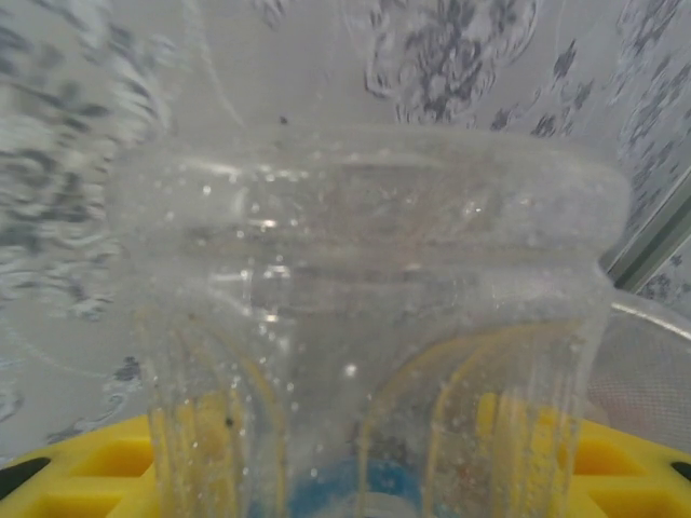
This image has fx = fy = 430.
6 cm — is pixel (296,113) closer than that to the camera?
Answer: no
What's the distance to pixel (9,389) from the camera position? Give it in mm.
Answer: 113 mm
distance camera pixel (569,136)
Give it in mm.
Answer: 199 mm
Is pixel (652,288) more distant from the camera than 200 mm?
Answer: yes
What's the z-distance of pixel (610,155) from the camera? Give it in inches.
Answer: 9.7 in
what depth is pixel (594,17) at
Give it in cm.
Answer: 14.7 cm
